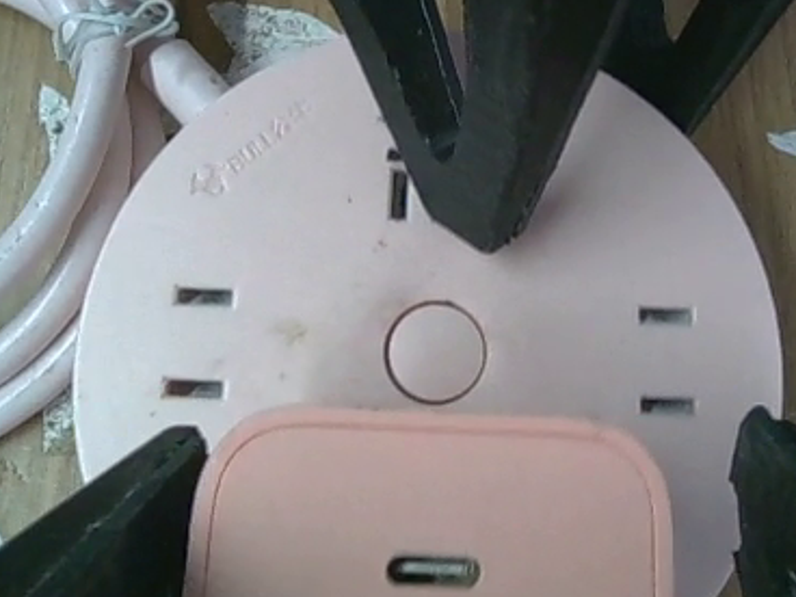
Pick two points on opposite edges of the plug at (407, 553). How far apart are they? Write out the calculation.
Actual size ~ 4.1 cm
Opposite edges: (189, 553), (669, 553)
Size in pixels = 669 - 189 = 480 px
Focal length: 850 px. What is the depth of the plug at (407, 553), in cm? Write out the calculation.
Depth = focal length * actual size / size in pixels = 850 * 4.1 / 480 = 7.3 cm
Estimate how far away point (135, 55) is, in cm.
14.4
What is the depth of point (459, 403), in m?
0.118
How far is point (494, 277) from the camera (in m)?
0.123
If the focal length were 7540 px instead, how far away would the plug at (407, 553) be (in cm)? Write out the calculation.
Depth = focal length * actual size / size in pixels = 7540 * 4.1 / 480 = 64.4 cm
